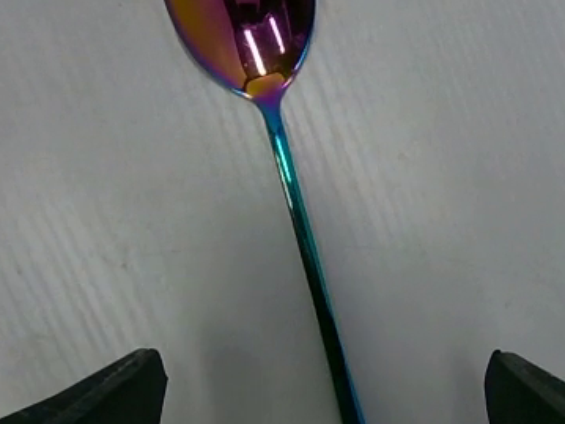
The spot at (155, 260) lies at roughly 17.6 cm from the camera.
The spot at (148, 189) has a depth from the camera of 17.6 cm.
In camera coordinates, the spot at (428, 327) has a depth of 17.6 cm.
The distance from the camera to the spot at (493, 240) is 17.6 cm.
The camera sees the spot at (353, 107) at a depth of 17.6 cm.
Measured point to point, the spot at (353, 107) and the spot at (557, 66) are 6.0 cm apart.
